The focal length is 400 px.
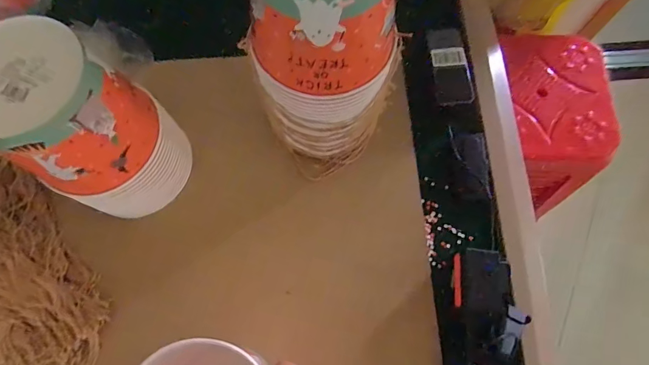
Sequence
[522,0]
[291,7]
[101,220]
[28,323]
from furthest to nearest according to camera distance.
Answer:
[522,0]
[101,220]
[28,323]
[291,7]

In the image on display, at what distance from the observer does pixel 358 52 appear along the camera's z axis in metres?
0.383

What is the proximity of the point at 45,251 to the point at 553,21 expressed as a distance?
108.3 cm

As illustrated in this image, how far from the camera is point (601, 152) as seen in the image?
801 millimetres

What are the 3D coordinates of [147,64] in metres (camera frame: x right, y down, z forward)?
(-0.263, -0.175, 0.591)

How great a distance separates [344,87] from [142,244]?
0.382m

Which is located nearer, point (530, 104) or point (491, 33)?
point (491, 33)

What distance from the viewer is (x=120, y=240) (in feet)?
1.892

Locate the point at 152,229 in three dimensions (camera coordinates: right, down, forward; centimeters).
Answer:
(-25.5, 7.0, 58.7)

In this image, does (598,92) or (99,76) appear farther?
(598,92)

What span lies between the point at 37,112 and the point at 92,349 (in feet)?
1.048

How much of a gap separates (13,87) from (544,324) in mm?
661

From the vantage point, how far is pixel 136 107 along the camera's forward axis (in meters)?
0.443

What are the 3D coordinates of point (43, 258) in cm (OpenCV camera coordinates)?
(-37.2, 10.0, 52.4)

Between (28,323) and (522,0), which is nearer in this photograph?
(28,323)

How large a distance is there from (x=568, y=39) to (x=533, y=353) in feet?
2.286

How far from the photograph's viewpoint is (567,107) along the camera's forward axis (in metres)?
0.825

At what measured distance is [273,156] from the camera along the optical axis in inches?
23.75

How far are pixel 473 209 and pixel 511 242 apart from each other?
0.068m

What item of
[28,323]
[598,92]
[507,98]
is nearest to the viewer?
[28,323]

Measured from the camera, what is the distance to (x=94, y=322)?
1.686 feet

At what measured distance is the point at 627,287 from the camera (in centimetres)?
122.1

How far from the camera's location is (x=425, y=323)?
524 millimetres
